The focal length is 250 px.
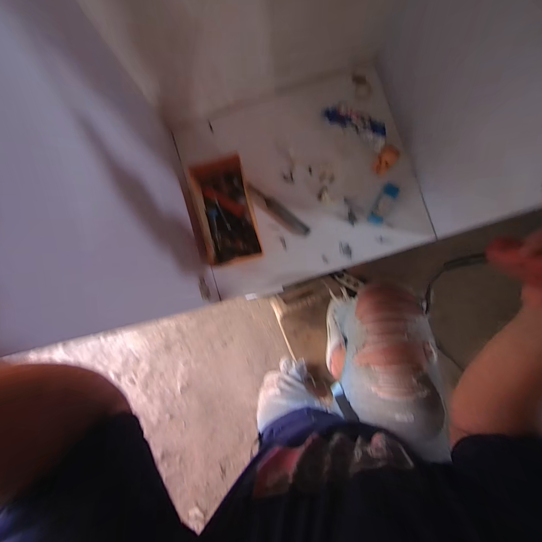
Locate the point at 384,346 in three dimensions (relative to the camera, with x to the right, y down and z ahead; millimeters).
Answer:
(205, 136, 459)

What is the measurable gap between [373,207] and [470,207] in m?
0.187

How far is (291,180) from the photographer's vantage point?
636 mm

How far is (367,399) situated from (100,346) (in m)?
1.531

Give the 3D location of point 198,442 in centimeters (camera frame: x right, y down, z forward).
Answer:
(-43.5, 102.5, 152.0)

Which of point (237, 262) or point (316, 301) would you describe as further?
point (316, 301)

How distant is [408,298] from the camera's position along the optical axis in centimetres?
47.8

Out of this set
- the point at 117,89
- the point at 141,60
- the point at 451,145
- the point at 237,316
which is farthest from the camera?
the point at 237,316

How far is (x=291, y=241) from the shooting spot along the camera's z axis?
62.7 cm

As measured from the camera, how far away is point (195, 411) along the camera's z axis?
1.518 meters

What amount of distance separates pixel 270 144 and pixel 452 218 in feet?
1.514

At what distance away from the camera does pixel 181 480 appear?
1.498 metres

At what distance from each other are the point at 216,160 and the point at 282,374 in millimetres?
705

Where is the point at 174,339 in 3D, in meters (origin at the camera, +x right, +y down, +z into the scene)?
(-0.577, 0.410, 1.520)

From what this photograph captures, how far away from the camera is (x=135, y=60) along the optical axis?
465mm

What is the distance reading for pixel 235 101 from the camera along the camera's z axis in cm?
63.4

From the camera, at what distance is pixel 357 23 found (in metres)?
0.514

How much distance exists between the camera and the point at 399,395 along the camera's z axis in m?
0.448

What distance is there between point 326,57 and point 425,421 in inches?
29.61

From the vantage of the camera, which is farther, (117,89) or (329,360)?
(329,360)

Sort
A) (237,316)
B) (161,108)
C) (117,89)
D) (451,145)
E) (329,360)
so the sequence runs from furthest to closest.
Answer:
(237,316) → (329,360) → (161,108) → (451,145) → (117,89)

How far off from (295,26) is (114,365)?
5.531 ft

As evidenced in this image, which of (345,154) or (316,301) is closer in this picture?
(345,154)
